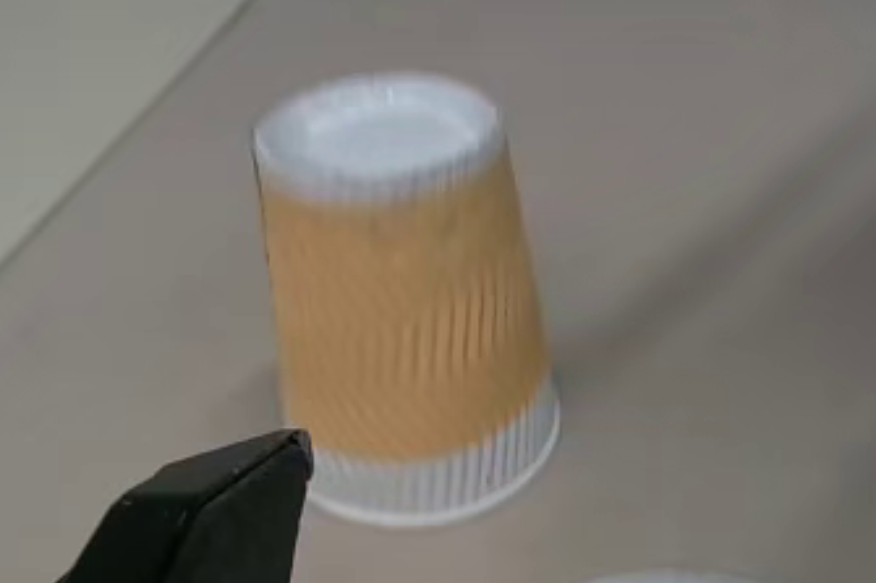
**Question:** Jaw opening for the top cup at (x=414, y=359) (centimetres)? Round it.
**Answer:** 6

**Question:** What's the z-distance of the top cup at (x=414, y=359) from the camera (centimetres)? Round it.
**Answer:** 22

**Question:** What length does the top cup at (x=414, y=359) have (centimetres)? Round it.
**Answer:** 10

